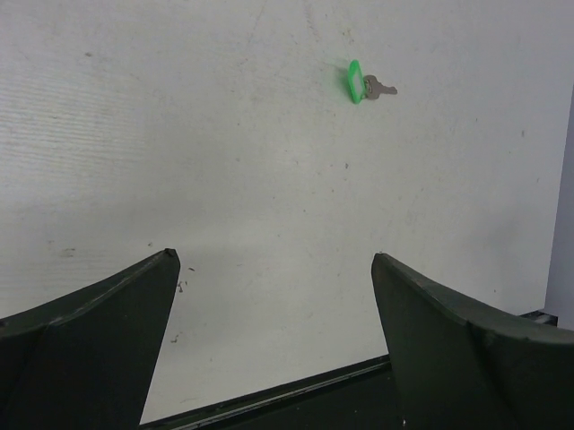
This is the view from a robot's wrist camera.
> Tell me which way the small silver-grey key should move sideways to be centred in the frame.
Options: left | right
left
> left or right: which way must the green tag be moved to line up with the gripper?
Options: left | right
left
